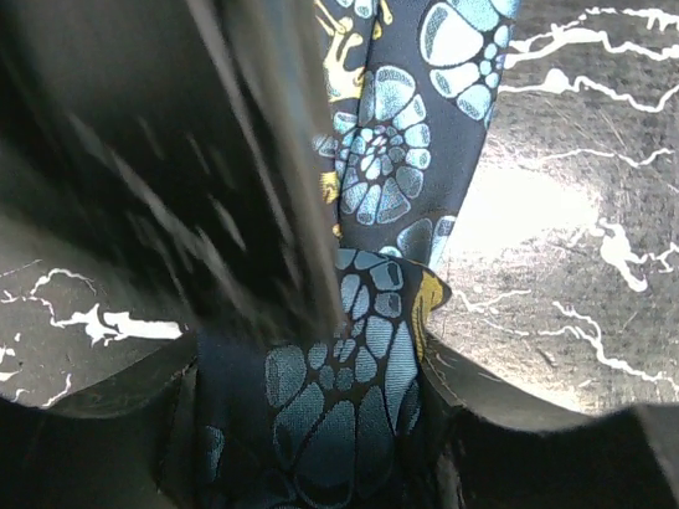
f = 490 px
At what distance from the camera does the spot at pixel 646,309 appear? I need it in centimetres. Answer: ~15.8 cm.
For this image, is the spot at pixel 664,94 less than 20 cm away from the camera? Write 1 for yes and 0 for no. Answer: 1
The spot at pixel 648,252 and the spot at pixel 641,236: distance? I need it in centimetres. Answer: ~0.6 cm.
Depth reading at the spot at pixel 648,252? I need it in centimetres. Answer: ~15.7 cm.
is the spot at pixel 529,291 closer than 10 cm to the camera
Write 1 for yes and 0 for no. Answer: 0
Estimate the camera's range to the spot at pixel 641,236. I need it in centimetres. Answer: ~15.7 cm.
